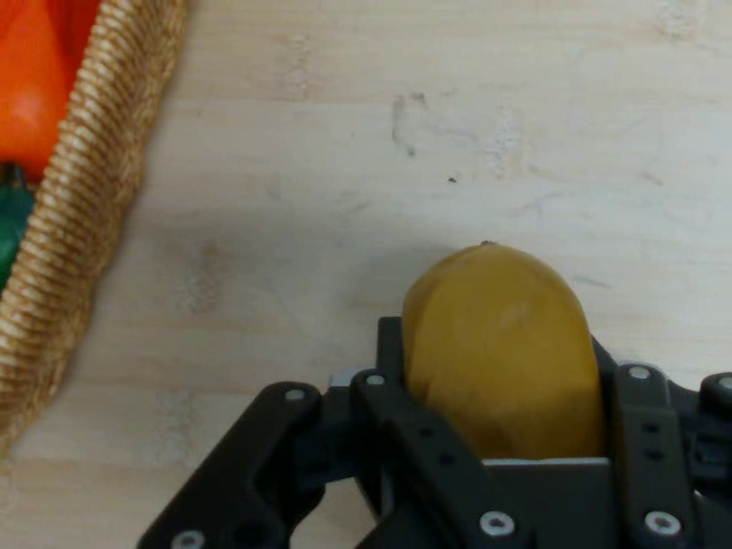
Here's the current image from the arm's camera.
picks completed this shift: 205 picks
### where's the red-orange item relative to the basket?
The red-orange item is inside the basket.

### Give me the depth of the potato at [503, 343]. Report lengths in cm. Number only.
14.8

### Tell me if the point at [508, 272] is farther away than the spot at [343, 172].
Nope

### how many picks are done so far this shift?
205 picks are done so far this shift.

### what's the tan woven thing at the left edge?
a wicker-style basket

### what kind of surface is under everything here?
It's a pale, light wood-grain surface with a few scuffs.

